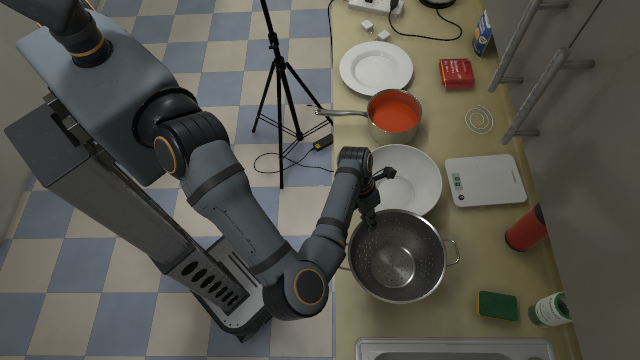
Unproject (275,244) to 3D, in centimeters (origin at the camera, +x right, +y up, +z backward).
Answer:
(-7.2, -10.4, -62.3)

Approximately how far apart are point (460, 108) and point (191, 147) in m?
1.046

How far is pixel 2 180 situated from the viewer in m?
2.181

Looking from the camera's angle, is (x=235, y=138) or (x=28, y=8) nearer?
(x=28, y=8)

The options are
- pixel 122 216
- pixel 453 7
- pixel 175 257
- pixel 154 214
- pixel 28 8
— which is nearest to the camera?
pixel 28 8

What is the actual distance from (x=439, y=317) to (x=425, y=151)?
0.524m

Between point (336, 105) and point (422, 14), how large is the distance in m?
0.577

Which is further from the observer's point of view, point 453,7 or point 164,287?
point 164,287

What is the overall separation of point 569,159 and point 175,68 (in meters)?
2.730

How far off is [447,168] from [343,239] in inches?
25.40

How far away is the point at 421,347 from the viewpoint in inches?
39.63

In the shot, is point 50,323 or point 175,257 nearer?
point 175,257

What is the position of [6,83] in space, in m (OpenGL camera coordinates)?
(-1.798, 0.554, -2.219)

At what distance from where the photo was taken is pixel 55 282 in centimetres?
205.3

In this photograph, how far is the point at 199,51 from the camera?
2788 mm

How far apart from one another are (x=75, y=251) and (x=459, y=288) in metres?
2.031

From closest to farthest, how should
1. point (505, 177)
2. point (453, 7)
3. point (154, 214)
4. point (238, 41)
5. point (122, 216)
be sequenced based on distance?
point (122, 216) < point (154, 214) < point (505, 177) < point (453, 7) < point (238, 41)

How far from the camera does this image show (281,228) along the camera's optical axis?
2.126 meters

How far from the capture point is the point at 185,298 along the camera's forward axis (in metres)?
1.978

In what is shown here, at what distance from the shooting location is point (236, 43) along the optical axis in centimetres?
280.5

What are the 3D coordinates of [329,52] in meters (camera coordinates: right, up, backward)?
(0.067, 0.895, -2.715)

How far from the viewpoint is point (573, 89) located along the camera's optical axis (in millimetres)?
442

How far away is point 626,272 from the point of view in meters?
0.365
